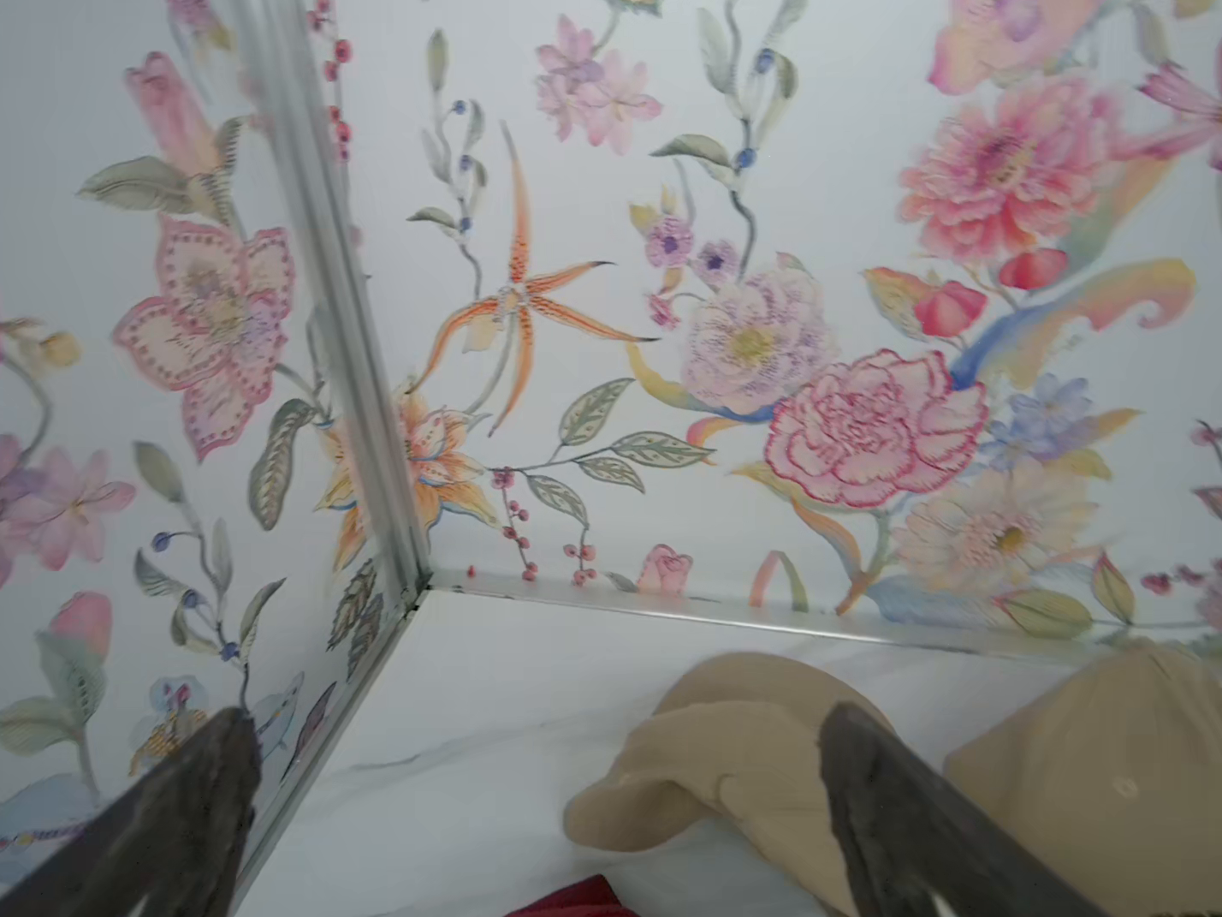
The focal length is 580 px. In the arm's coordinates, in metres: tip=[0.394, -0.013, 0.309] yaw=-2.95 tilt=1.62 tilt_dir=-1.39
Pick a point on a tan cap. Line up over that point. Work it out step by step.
Tan cap: pixel (1130, 778)
Spot straight below the gripper: below the image
Error right in the image ≈ 0.260 m
Error up in the image ≈ 0.116 m
Image right, in the arm's axes = (cos(yaw), sin(yaw)) = (cos(-2.95), sin(-2.95)) = (-0.982, -0.190)
Image up, in the arm's axes = (-sin(yaw), cos(yaw)) = (0.190, -0.982)
Move = error right · image right + error up · image up = 0.260 · (-0.982, -0.190) + 0.116 · (0.190, -0.982) = (-0.233, -0.163) m
Target = tip + move = (0.394, -0.013) + (-0.233, -0.163) = (0.161, -0.176) m
Length of the move = √((-0.233)² + (-0.163)²) = 0.284 m
Already lined up (within 0.02 m)? 0.284 ≥ 0.02, so no
